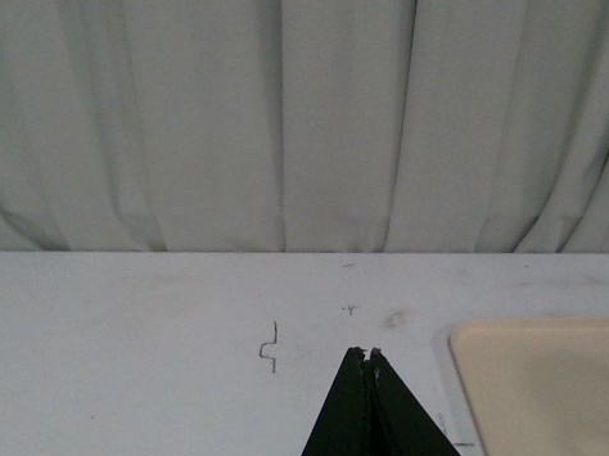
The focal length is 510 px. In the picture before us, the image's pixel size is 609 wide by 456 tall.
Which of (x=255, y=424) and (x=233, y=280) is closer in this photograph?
(x=255, y=424)

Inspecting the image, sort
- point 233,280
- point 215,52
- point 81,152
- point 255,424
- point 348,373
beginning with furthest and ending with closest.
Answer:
point 233,280
point 81,152
point 215,52
point 255,424
point 348,373

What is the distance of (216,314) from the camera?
51.9 centimetres

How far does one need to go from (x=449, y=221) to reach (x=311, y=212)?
0.515 ft

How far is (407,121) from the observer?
50.6 cm

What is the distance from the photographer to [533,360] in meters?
0.460

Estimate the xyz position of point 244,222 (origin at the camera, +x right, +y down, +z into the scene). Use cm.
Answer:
(-6.8, -0.6, 58.6)

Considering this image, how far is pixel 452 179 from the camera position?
21.52 inches

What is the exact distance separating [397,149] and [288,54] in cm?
14.6

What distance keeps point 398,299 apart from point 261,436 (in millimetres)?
217

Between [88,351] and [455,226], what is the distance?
1.343 ft

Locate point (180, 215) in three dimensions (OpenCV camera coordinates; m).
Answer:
(-0.139, -0.014, 0.578)

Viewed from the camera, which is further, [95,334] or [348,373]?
[95,334]

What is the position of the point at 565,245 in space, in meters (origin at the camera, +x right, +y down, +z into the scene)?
(0.316, 0.022, 0.616)

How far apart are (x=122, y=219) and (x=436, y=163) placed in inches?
13.87

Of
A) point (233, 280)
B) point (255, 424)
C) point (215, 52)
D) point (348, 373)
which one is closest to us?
point (348, 373)

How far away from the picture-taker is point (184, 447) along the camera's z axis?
0.381m

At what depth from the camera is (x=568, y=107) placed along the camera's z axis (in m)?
0.509

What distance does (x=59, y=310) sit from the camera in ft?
1.720

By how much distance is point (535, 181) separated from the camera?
55.9 centimetres

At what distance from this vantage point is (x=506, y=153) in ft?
1.756

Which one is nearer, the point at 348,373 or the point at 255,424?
the point at 348,373

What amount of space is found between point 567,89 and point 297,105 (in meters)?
0.263
